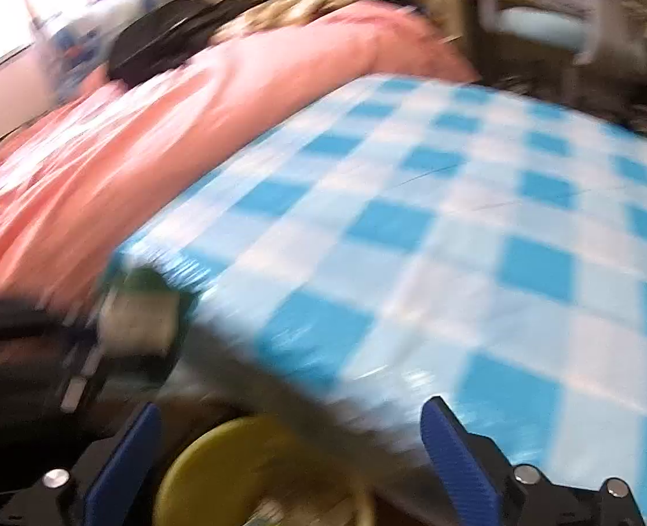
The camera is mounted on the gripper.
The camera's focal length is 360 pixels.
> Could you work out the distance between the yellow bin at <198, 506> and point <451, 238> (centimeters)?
Estimated: 39.2cm.
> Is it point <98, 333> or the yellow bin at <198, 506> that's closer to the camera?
Pretty sure it's point <98, 333>.
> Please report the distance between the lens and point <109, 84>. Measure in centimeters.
Roughly 96.9cm.
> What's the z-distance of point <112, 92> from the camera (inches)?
Approximately 36.5in.
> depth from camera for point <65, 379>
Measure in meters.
0.126m, roughly.
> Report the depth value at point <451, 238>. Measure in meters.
0.238m.
